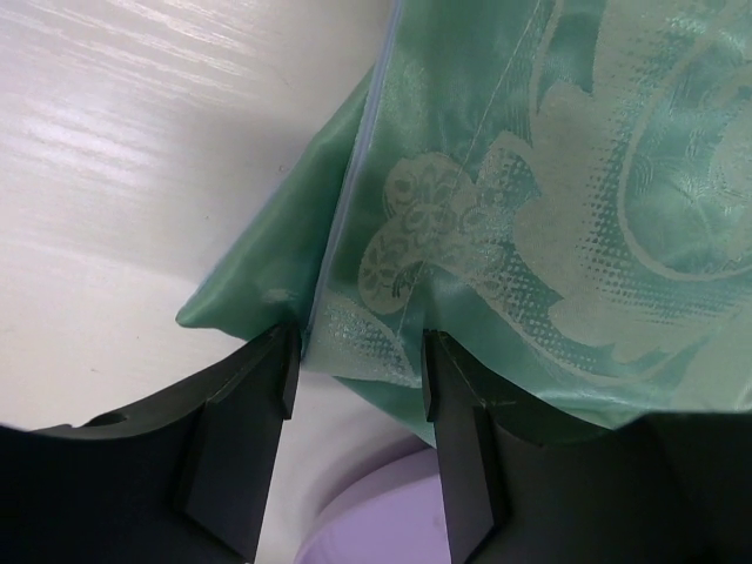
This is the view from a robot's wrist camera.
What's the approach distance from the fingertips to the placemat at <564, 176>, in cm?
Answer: About 2.4 cm
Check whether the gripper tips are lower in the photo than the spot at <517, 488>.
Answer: No
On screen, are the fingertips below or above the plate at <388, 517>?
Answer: Above
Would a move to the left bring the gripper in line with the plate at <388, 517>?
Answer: No
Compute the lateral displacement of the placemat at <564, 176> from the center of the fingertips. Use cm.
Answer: Right 5.9 cm
